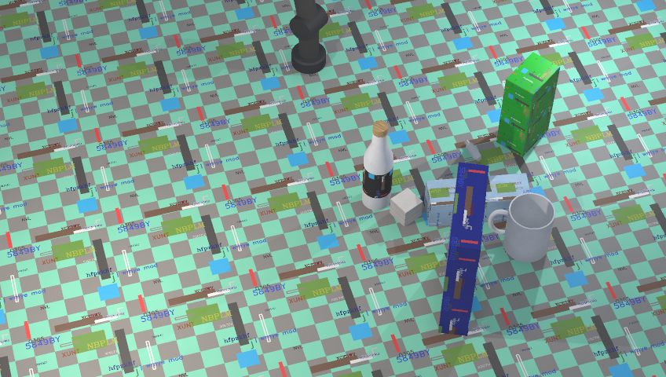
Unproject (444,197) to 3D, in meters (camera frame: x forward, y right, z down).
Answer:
(3.057, 0.226, 0.018)

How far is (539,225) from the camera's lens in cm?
307.5

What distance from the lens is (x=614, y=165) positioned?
3205 mm

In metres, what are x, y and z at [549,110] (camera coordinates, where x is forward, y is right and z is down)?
(3.199, 0.458, -0.165)

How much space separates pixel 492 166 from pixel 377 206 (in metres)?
0.275

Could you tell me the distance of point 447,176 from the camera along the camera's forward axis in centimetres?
318.0

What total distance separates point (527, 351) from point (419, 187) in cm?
44.6

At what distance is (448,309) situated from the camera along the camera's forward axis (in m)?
2.869

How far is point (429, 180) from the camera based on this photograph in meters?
3.173

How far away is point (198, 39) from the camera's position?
341.7 centimetres

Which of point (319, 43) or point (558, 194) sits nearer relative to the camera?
point (558, 194)

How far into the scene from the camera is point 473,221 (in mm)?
2746

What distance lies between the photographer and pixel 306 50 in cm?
331.6

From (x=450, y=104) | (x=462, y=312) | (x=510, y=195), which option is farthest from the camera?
(x=450, y=104)

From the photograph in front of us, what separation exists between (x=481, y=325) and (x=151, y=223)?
70.2 cm

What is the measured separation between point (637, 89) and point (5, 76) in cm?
139.7

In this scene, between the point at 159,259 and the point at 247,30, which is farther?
the point at 247,30
